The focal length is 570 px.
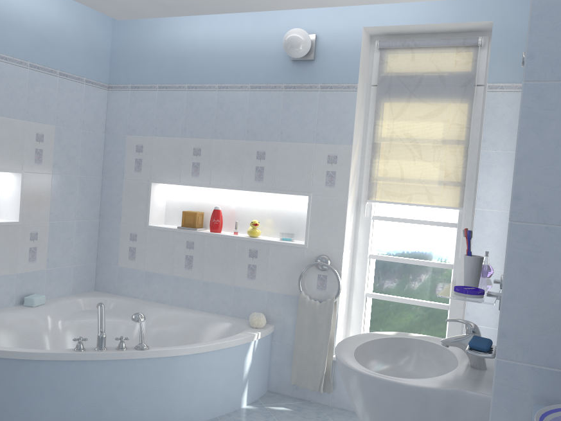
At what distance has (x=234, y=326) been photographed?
3.80 metres

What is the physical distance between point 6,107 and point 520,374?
332 cm

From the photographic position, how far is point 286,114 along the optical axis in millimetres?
3758

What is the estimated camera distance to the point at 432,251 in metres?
3.58

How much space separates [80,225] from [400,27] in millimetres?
2641

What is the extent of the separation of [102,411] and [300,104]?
2.17 meters

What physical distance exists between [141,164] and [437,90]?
2161 millimetres

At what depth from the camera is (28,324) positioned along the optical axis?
11.9 feet

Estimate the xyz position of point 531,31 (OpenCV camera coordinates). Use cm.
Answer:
(59, -42, 135)

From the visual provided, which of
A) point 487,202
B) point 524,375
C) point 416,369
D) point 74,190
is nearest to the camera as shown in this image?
point 524,375

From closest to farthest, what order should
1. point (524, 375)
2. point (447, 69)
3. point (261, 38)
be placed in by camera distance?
point (524, 375), point (447, 69), point (261, 38)

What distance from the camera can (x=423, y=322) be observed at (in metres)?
3.61

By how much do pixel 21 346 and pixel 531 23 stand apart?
338cm

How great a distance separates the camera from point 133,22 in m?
4.26

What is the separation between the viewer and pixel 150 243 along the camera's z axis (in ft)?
13.8

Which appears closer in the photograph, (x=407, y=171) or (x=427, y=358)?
(x=427, y=358)

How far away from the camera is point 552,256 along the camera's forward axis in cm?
134

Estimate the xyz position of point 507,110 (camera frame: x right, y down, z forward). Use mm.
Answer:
(1273, -558, 3212)

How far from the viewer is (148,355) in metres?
3.02

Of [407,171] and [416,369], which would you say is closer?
[416,369]

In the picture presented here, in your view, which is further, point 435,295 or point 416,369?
point 435,295

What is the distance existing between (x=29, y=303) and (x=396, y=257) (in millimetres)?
2424

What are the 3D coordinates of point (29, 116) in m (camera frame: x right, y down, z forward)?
(-1.64, -0.61, 3.70)
